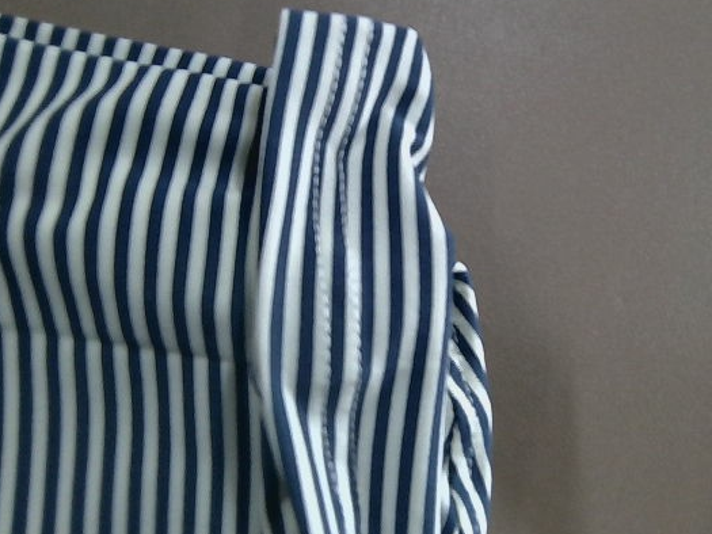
- So how far away from us is the spot at 484,214 in this picture, in cm? Answer in JSON.
- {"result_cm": 16.8}
- I'd like the distance from the camera to the spot at 570,338. In cm, please. Answer in JSON.
- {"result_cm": 16.9}
- If I'm looking through this camera, how far away is the spot at 591,494, in cm? Answer in JSON.
- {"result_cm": 16.6}
- If you measured straight from the spot at 231,419 to the spot at 484,214 with a ruler, what would you get, in cm? Answer in JSON.
- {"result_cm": 8.3}
- So which is further, the spot at 681,8 or the spot at 2,470? Answer in JSON.
- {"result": "spot at 681,8"}
